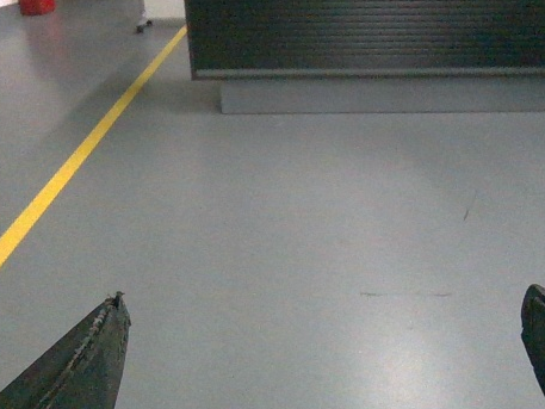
Estimate how far from the lens pixel [401, 30] is. Reply in plain English.
=> Approximately 164.8 cm.
quick check: pixel [296, 384] or pixel [361, 41] closer to cam? Reply in plain English.
=> pixel [296, 384]
Which of these is closer to the viewer: pixel [397, 345] or pixel [388, 14]? Reply in plain English.
=> Pretty sure it's pixel [397, 345].
Let me know the depth of pixel [326, 403]. Reply in plain English.
=> Pixel [326, 403] sits about 75.0 cm away.
